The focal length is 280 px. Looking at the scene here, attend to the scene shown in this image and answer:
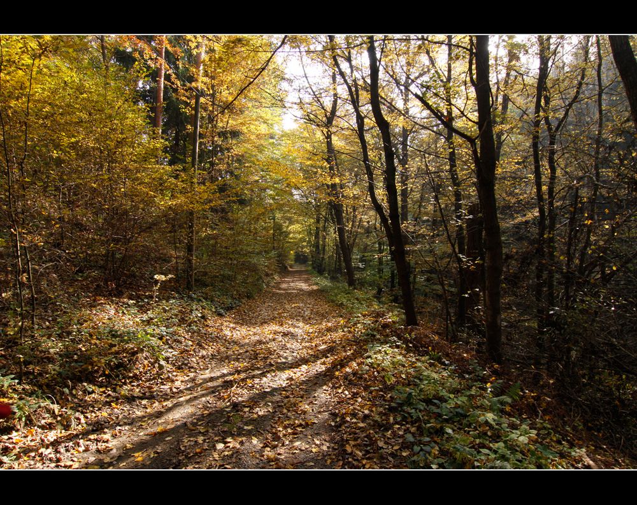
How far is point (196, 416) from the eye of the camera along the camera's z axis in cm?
395

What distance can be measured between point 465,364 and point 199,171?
9128 mm

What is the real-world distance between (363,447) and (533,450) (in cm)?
170

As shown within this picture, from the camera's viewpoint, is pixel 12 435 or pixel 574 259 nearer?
pixel 12 435

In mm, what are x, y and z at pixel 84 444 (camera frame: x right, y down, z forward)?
(-2695, 2211, 3271)

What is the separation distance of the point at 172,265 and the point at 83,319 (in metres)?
4.33

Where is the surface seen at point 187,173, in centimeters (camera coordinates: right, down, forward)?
(-416, -252, 902)

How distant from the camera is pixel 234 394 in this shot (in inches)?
179

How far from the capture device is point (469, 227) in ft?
26.2

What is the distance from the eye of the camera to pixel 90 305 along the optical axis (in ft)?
19.7

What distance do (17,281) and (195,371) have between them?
123 inches

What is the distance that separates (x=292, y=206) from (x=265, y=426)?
1342 cm

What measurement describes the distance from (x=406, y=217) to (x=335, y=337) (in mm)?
8550

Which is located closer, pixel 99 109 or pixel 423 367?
pixel 423 367

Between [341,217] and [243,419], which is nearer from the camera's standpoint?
[243,419]

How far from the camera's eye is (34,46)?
4074mm

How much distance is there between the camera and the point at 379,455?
3008 mm

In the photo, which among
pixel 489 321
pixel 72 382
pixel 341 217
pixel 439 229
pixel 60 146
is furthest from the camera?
pixel 341 217

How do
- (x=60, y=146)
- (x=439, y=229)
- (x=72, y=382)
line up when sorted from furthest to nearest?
(x=439, y=229) > (x=60, y=146) > (x=72, y=382)

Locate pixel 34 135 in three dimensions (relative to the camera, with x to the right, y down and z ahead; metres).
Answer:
(-5.29, -2.18, 5.30)

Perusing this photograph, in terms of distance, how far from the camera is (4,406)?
10.3ft

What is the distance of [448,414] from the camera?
3486 mm

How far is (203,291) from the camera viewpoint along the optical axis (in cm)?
1013
